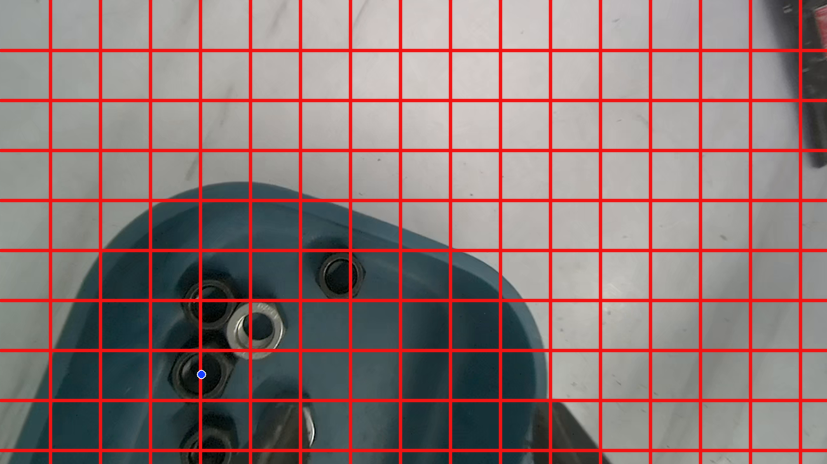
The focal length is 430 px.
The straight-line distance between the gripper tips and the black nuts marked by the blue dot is 13 cm.
